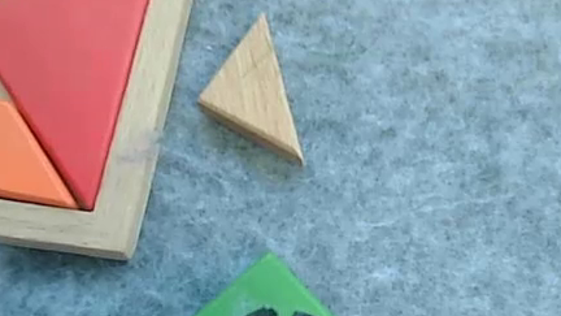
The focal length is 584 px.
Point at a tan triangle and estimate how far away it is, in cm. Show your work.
Location: (254, 93)
Opposite edges: (204, 109), (283, 88)
Span in pixels = √((283 − 204)² + (109 − 88)²) = 82 px
Real span ≈ 2.3 cm
Depth = focal length × real span / span in pixels = 584 × 2.3 / 82 = 16.4 cm
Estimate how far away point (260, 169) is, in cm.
16.3
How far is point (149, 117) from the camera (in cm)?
15.7
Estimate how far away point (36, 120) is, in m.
0.153
